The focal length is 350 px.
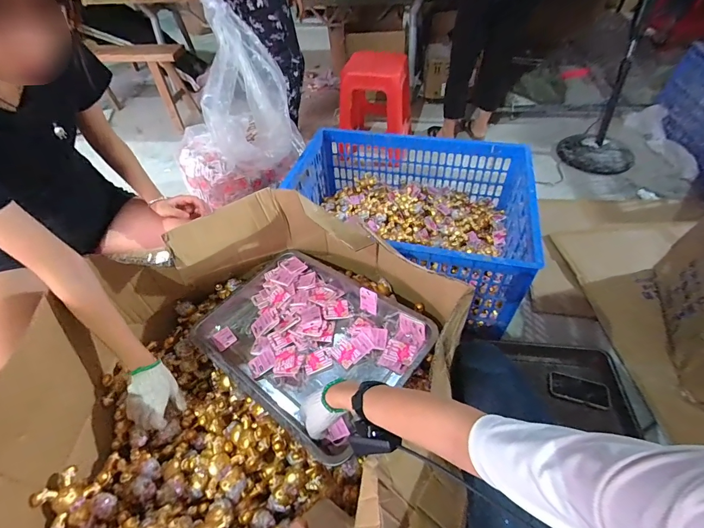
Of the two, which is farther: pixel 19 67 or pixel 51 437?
pixel 51 437

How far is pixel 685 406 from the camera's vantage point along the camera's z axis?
39.84 inches

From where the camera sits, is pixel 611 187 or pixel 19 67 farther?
pixel 611 187

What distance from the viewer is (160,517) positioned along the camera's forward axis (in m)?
0.59

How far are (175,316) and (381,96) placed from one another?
6.560 ft

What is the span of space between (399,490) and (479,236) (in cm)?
95.1

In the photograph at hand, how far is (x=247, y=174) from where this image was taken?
1.36 m

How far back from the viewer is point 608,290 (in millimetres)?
1220

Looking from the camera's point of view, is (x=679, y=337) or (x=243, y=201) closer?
(x=243, y=201)

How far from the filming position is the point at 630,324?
113.1 cm

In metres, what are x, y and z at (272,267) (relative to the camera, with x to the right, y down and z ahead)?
(-0.208, 0.009, 0.922)

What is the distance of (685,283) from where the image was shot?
3.199ft

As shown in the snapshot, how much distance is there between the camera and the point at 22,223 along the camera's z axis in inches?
21.91

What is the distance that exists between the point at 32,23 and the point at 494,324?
1.18 metres

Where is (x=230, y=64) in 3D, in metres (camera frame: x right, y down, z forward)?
(-0.440, -0.720, 1.275)

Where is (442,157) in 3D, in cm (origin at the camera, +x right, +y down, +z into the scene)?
(34.2, -40.4, 133.7)

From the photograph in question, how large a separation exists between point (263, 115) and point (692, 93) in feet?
5.75

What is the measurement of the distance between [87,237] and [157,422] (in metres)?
0.43

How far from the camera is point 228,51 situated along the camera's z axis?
1.27 m

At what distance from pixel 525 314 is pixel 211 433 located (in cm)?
104.6

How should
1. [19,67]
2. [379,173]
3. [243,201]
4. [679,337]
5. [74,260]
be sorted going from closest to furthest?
1. [19,67]
2. [74,260]
3. [243,201]
4. [679,337]
5. [379,173]

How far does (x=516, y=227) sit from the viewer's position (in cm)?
110.8

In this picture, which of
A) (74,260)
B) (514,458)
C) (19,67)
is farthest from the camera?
(74,260)
